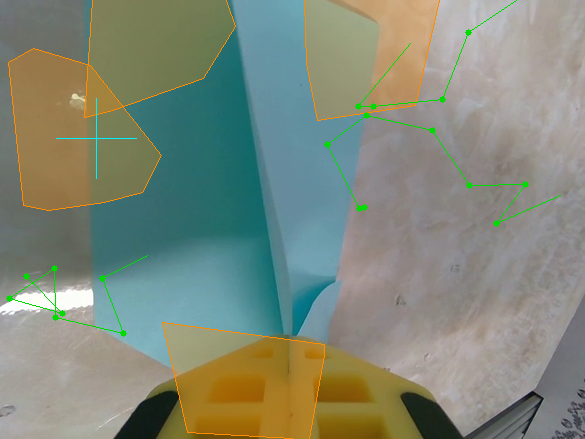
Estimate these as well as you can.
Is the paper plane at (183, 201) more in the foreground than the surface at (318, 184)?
yes
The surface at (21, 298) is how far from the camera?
90 millimeters
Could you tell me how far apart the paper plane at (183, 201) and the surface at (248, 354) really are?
48 millimeters
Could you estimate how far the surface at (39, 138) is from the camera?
81 millimeters
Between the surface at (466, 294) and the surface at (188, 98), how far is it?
243 millimeters
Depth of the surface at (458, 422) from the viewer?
370 millimeters
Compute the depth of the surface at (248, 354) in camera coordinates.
79 millimeters
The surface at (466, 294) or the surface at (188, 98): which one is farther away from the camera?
the surface at (466, 294)
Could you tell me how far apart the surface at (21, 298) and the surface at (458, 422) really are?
418 millimeters
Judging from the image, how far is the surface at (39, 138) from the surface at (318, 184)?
86 millimeters
